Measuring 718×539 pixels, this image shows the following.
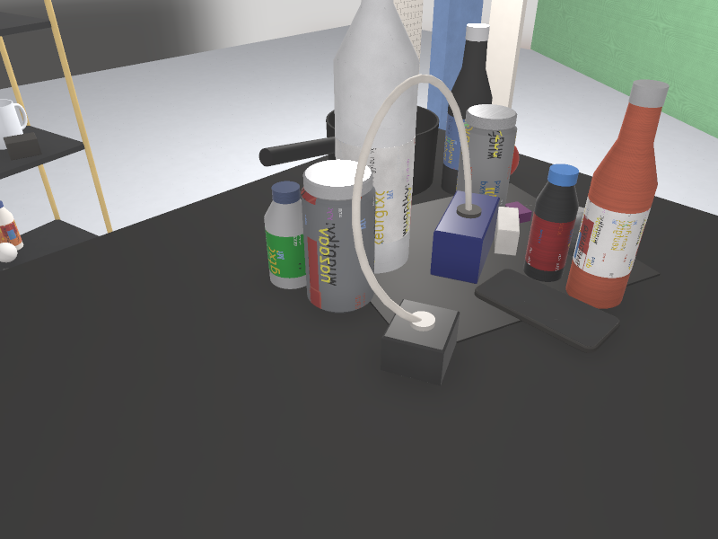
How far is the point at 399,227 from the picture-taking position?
2.149 ft

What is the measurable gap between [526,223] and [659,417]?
13.58 inches

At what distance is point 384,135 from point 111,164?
9.307ft

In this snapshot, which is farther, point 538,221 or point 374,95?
point 538,221

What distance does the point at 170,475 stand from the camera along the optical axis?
0.444 metres

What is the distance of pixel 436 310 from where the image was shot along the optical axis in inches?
21.53

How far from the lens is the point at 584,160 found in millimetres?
3106

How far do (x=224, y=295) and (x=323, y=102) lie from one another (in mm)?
3518

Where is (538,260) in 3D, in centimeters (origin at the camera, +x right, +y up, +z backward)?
(20.5, 1.0, -65.2)

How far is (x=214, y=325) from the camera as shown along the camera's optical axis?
0.599 meters

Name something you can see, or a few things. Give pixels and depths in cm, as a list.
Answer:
- bottle [552,225]: 62.3 cm
- block [507,231]: 69.4 cm

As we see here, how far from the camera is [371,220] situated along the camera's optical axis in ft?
1.857

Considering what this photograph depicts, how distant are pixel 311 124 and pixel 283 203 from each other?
3103mm

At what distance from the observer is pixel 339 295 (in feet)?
1.942

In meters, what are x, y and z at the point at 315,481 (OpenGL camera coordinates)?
(-0.033, -0.162, -0.440)

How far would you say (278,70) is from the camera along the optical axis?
468.4 cm

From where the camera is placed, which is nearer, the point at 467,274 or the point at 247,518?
the point at 247,518

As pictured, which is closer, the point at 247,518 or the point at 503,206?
the point at 247,518
